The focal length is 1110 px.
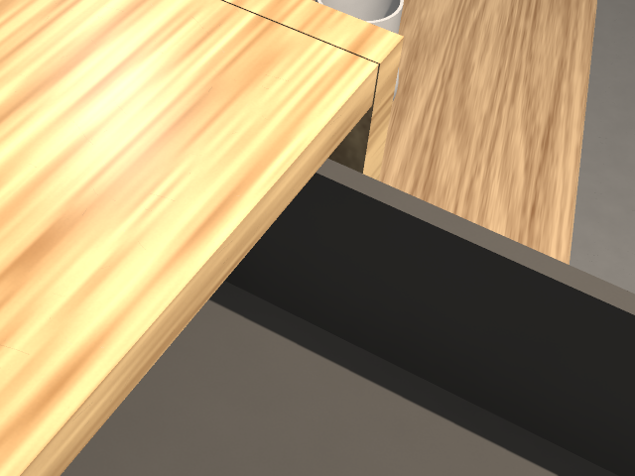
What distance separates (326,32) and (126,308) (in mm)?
125

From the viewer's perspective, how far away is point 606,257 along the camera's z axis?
226.1cm

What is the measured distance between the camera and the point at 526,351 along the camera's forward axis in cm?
36.2

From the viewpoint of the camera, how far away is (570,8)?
1.191 m

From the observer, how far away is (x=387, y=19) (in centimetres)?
97.4

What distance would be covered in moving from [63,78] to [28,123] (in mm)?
21

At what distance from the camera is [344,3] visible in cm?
104.1

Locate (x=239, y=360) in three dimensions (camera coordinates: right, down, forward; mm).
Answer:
(-28, 44, 397)

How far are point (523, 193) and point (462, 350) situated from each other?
24.92 inches

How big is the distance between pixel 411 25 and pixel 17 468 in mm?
964

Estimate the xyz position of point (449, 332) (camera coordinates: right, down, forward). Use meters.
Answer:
(0.045, 0.032, 0.375)

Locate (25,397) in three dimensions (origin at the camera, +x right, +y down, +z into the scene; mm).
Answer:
(-66, 36, 249)

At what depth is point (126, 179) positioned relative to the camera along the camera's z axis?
298 mm

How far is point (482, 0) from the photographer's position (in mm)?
1188

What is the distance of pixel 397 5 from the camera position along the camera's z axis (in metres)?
1.009

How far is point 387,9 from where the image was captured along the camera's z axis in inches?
40.57

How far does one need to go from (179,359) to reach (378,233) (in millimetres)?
89

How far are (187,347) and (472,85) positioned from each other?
29.21 inches
